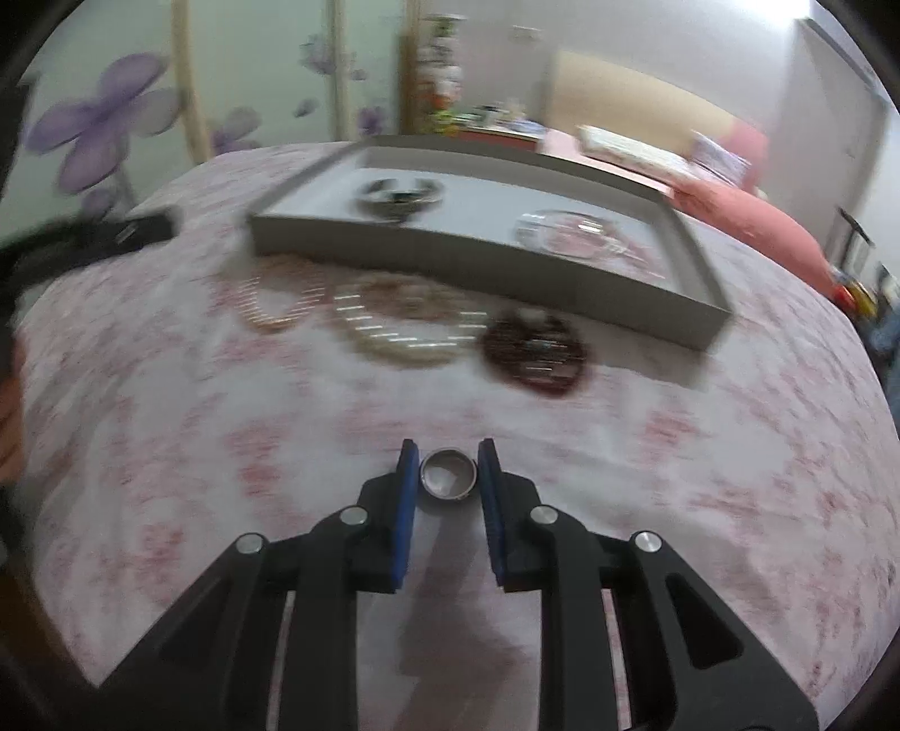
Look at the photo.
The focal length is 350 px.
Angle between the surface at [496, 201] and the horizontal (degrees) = 1
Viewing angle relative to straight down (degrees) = 39
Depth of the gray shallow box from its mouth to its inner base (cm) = 3.2
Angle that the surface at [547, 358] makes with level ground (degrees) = 17
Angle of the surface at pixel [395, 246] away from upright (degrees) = 4
